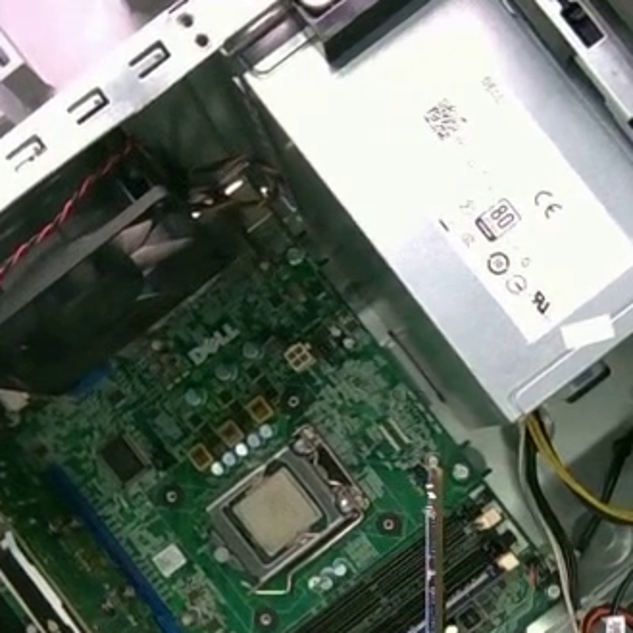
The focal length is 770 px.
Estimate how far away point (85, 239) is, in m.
0.228
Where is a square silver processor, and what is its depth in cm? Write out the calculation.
Position in the image: (299, 503)
Edge pixels: (229, 554), (343, 465)
Span in the image = √((343 − 229)² + (554 − 465)²) = 145 px
Physical span ≈ 6.9 cm
Depth = focal length × physical span / span in the image = 770 × 6.9 / 145 = 36.6 cm
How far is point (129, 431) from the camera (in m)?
0.370
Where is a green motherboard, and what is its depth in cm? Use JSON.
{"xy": [174, 545], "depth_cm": 36.9}
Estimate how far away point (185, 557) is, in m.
0.369
